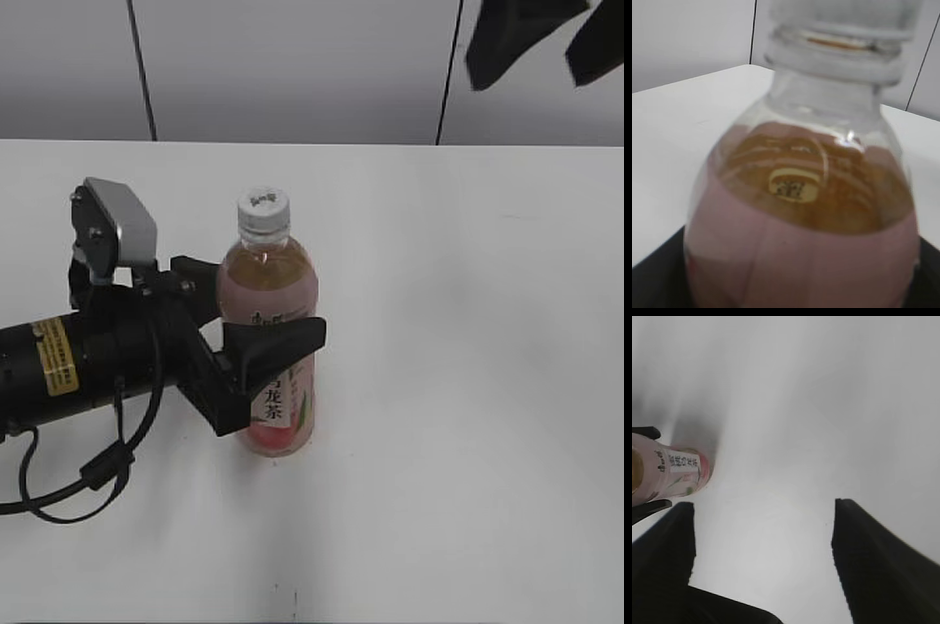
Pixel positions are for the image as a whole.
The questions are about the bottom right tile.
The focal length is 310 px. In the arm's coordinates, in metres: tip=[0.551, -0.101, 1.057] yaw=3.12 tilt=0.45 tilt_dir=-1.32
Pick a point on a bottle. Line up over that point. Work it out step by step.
Bottle: pixel (645, 473)
Going straight down, the gripper lands at: (788, 479)
Gap right in the picture ≈ -0.105 m
Gap up in the picture ≈ 0.015 m
Picture right, in the arm's axes = (cos(yaw), sin(yaw)) = (cos(3.12), sin(3.12)) = (-1.000, 0.022)
Picture up, in the arm's axes = (-sin(yaw), cos(yaw)) = (-0.022, -1.000)
Move = gap right × picture right + gap up × picture up = -0.105 × (-1.000, 0.022) + 0.015 × (-0.022, -1.000) = (0.105, -0.017) m
Goal = tip + move = (0.551, -0.101) + (0.105, -0.017) = (0.656, -0.118) m
Length of the move = √(0.105² + (-0.017)²) = 0.106 m
Lined up already (within 0.02 m)? 0.106 ≥ 0.02, so no
